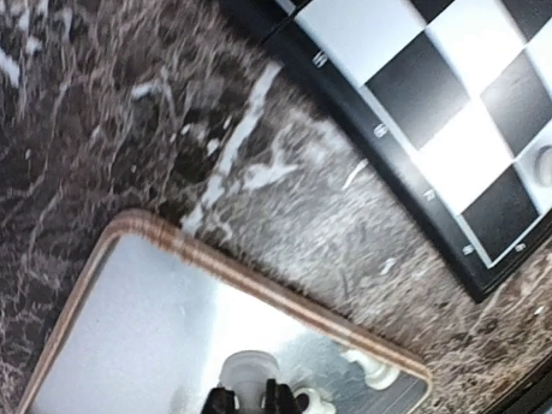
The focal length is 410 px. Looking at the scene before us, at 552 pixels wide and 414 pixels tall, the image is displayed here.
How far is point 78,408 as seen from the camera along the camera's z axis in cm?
18.6

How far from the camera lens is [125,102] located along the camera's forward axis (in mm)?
141

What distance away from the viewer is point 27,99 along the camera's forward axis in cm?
13.6

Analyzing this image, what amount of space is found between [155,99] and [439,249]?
0.403ft

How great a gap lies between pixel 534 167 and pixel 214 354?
0.159m

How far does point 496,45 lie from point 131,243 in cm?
15.9

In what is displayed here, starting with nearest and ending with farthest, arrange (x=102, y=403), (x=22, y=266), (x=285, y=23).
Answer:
(x=285, y=23) → (x=22, y=266) → (x=102, y=403)

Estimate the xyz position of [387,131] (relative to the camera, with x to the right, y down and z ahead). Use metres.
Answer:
(0.039, -0.025, 0.137)

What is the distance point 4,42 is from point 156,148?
7.7 centimetres

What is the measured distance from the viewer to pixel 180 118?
145mm

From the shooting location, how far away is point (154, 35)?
0.134m

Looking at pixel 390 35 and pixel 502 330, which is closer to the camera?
pixel 390 35

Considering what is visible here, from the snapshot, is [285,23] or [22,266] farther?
[22,266]

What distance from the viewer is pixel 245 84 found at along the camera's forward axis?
0.470 ft

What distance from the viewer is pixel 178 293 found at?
6.51 inches

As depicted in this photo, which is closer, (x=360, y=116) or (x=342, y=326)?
(x=360, y=116)

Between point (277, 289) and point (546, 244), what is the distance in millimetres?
139

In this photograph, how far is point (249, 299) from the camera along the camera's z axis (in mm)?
169

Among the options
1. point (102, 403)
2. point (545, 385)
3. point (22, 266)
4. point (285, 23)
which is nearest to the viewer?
point (285, 23)

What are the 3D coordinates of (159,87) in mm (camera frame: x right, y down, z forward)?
(-42, -43, 140)

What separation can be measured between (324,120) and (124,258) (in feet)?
0.311

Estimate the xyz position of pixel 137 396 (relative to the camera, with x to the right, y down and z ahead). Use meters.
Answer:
(-0.067, 0.096, 0.184)

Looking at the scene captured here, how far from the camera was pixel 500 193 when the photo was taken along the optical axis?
0.148m
